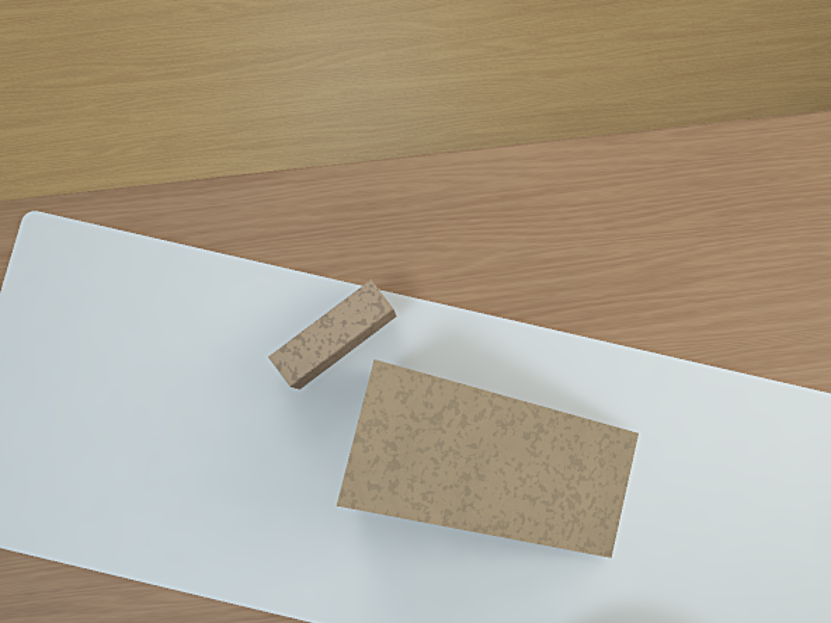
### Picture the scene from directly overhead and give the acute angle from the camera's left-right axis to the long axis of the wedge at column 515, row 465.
14 deg

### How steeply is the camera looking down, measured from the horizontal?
82 deg

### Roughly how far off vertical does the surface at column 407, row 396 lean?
62 deg

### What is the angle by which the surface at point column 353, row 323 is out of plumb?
90 deg

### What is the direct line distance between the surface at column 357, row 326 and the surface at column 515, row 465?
5.2 inches

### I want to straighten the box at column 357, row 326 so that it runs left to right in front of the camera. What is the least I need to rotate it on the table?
37 deg

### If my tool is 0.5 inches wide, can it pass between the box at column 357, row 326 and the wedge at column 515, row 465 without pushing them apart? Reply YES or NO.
YES

